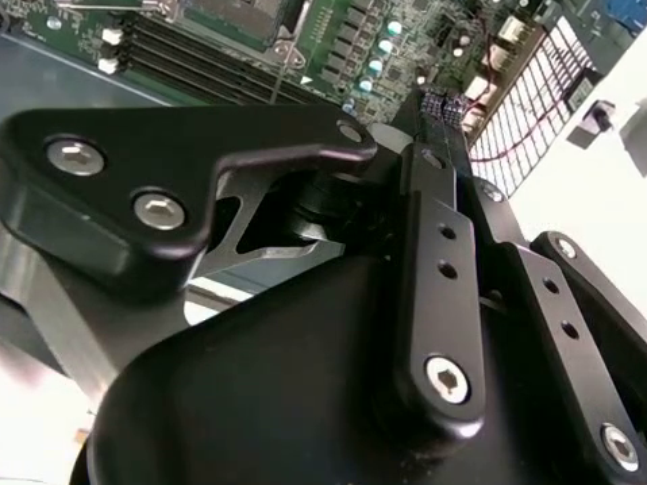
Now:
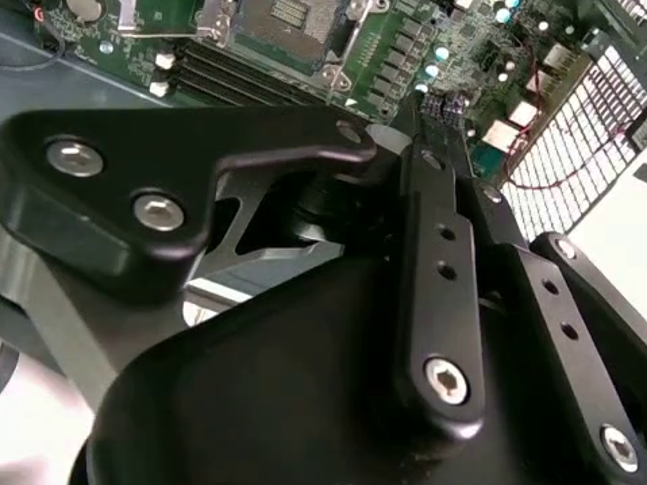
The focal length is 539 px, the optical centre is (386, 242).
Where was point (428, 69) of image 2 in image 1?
[382, 45]
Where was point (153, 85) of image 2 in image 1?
[101, 62]
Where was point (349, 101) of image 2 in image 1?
[304, 79]
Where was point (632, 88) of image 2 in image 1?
[578, 56]
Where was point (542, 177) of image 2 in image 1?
[493, 149]
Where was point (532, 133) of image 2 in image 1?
[489, 109]
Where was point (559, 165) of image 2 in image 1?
[509, 136]
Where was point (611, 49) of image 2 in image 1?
[562, 19]
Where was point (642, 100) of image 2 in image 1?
[585, 66]
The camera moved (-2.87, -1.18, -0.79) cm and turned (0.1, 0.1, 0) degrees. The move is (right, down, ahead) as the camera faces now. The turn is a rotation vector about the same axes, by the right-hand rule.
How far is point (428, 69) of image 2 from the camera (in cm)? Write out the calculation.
Match in image 1: (382, 45)
Lens distortion: small
Corrected for the turn = (382, 45) rotated by (-0.1, -0.1, 0) degrees = (381, 46)
Shift in x = 381 - 428 = -47 px
Pixels from centre = 381 - 386 = -5 px
Depth = (focal length * move right - pixels from centre * move ahead) / shift = (539 * (-2.87) - (-5) * (-0.79)) / (-47) = (-1546.93 - 3.95) / (-47) = -1550.88 / (-47) = 33.0 cm
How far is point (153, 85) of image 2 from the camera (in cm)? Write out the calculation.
Match in image 1: (101, 62)
Lens distortion: small
Corrected for the turn = (101, 62) rotated by (-0.1, -0.1, 0) degrees = (100, 63)
Shift in x = 100 - 153 = -53 px
Pixels from centre = 100 - 386 = -286 px
Depth = (focal length * move right - pixels from centre * move ahead) / shift = (539 * (-2.87) - (-286) * (-0.79)) / (-53) = (-1546.93 - 225.94) / (-53) = -1772.87 / (-53) = 33.5 cm
